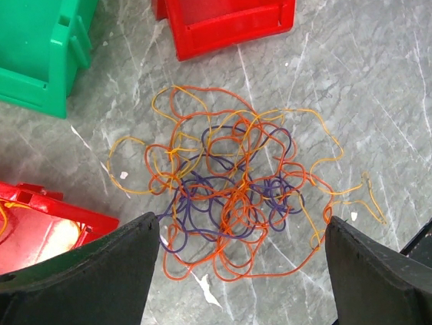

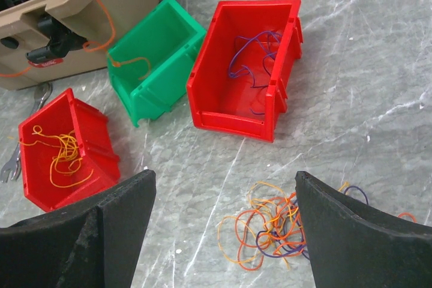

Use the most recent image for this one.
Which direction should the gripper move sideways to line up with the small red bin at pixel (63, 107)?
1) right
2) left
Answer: 2) left
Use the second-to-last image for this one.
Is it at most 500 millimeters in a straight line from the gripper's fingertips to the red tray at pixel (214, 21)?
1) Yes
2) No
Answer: 1) Yes
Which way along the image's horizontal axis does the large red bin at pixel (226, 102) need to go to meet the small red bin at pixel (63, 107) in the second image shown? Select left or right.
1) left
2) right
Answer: 1) left
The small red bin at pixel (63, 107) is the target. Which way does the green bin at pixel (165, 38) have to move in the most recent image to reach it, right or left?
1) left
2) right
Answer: 1) left
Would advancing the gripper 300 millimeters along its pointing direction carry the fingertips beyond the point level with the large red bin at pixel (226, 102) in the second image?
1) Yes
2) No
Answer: 1) Yes
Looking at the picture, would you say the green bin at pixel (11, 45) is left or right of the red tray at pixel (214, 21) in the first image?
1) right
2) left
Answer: 2) left
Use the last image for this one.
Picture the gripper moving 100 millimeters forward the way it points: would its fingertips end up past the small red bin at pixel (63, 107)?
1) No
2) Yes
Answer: 1) No
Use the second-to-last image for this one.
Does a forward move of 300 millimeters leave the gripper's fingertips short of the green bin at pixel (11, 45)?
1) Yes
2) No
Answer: 2) No
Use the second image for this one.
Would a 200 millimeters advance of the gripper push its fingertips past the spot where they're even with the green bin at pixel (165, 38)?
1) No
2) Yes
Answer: 1) No
